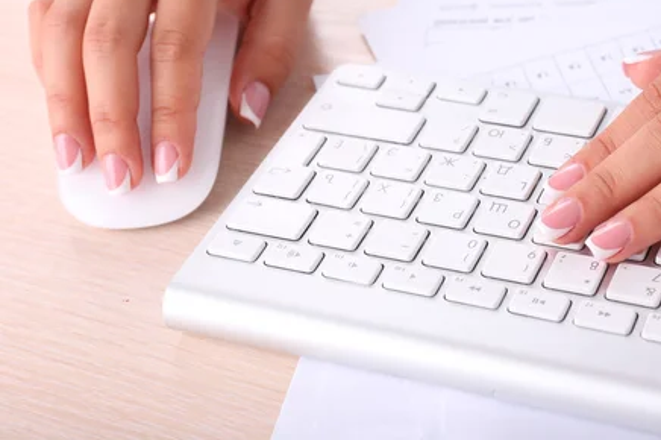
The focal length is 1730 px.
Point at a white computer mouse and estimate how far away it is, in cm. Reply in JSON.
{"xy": [203, 155], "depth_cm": 58.0}
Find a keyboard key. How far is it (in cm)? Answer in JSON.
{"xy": [363, 122], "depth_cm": 57.2}
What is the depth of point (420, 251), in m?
0.523
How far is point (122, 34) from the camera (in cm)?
59.1
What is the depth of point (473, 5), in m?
0.661
